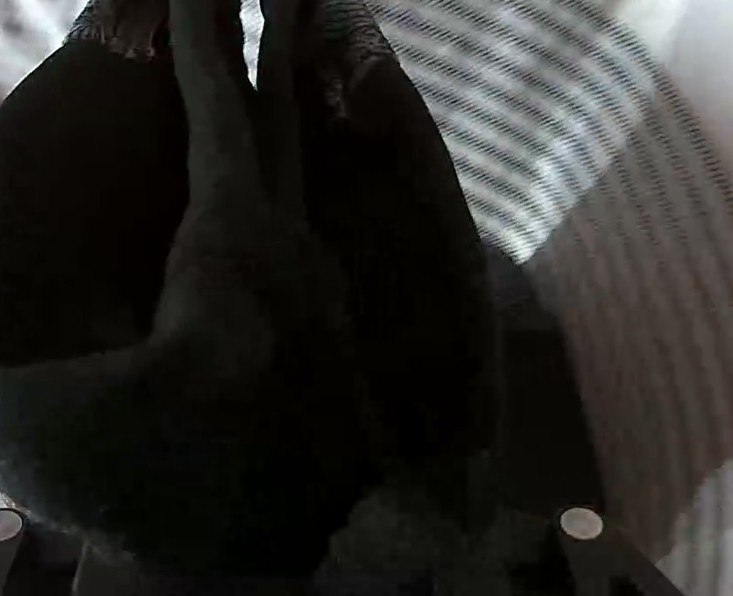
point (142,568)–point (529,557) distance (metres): 0.055
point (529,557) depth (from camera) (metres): 0.073
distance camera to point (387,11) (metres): 0.197
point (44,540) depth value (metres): 0.066
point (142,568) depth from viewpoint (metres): 0.061
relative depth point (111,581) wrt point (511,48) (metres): -0.150
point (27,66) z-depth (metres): 0.217
